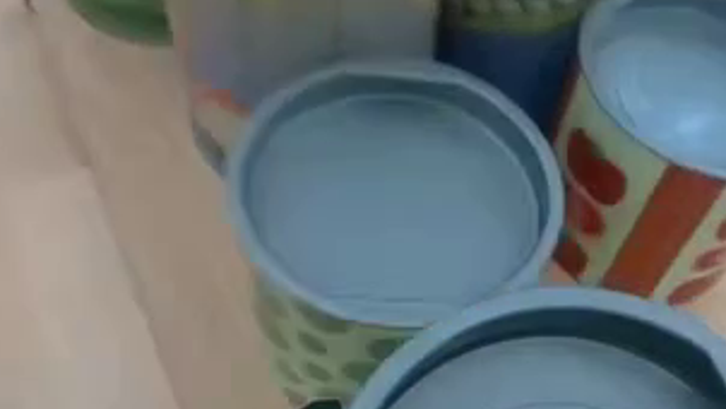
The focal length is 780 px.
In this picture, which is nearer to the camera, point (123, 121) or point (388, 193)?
point (388, 193)

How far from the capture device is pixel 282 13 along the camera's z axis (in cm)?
16.4

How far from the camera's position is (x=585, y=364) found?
3.72 inches

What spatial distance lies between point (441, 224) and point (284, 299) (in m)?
0.03

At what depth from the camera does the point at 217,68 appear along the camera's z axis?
0.624 ft

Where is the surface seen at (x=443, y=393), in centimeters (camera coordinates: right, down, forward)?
(1.0, 2.3, 9.4)

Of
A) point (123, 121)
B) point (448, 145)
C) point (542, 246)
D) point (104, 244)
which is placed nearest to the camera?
point (542, 246)

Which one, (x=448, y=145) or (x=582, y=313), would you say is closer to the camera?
(x=582, y=313)

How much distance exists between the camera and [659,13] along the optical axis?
0.19 m

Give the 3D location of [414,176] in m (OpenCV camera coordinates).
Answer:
(0.011, -0.005, 0.157)

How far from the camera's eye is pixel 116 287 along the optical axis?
0.26 metres

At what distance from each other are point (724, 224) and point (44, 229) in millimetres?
208

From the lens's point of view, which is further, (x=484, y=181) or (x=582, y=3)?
(x=582, y=3)

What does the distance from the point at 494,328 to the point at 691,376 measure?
0.03 m

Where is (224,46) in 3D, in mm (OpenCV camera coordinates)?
(-29, -34, 181)

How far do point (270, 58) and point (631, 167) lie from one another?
0.08 meters

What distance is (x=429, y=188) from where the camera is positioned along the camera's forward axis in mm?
156

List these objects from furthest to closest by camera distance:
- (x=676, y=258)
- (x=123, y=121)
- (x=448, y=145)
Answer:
(x=123, y=121), (x=676, y=258), (x=448, y=145)

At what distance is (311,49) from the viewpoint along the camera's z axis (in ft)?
0.56

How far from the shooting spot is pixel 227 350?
194 millimetres

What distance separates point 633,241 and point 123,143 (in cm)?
14.1

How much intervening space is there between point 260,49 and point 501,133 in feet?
0.18

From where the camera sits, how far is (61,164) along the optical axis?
284 millimetres
